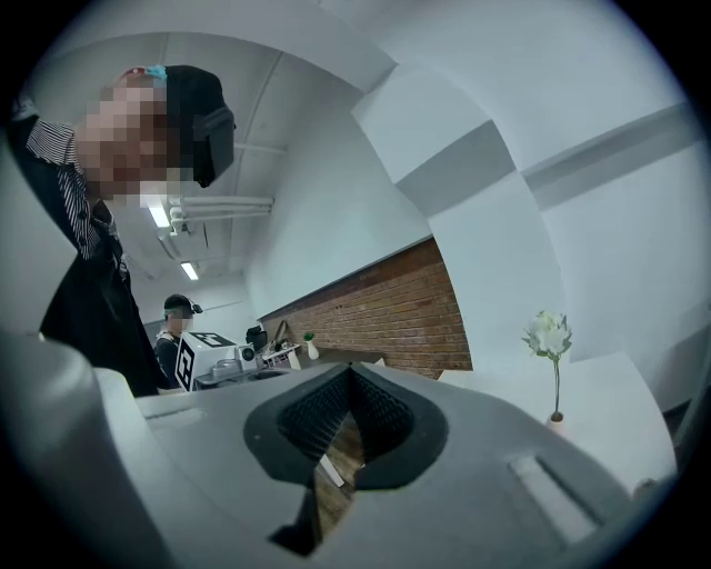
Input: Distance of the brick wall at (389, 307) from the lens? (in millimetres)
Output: around 1058 millimeters
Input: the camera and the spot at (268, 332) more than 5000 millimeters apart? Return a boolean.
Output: false
